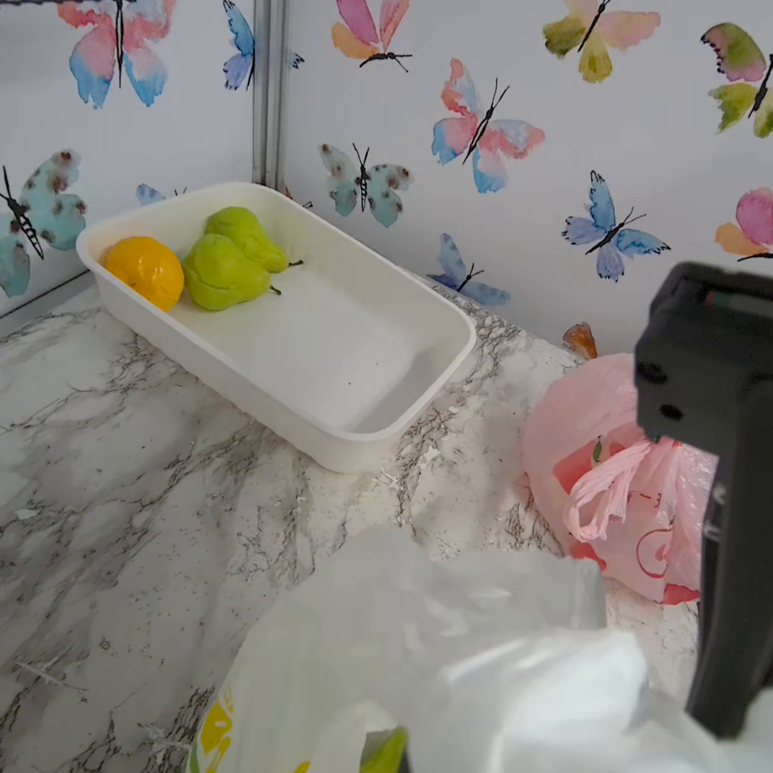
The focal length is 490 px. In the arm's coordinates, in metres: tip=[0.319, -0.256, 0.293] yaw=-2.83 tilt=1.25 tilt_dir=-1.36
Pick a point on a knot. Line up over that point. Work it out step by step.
Knot: pixel (626, 476)
Where the gripper would land: below the image
Gap right in the image ≈ 0.215 m
Gap up in the image ≈ 0.232 m
Image right, in the arm's axes = (cos(yaw), sin(yaw)) = (cos(-2.83), sin(-2.83)) = (-0.952, -0.307)
Image up, in the arm's axes = (-sin(yaw), cos(yaw)) = (0.307, -0.952)
Move = gap right × image right + gap up × image up = 0.215 × (-0.952, -0.307) + 0.232 × (0.307, -0.952) = (-0.133, -0.287) m
Target = tip + move = (0.319, -0.256) + (-0.133, -0.287) = (0.186, -0.543) m
Distance to move = √((-0.133)² + (-0.287)²) = 0.316 m
Lined up to begin with (within 0.02 m)? 0.316 ≥ 0.02, so no
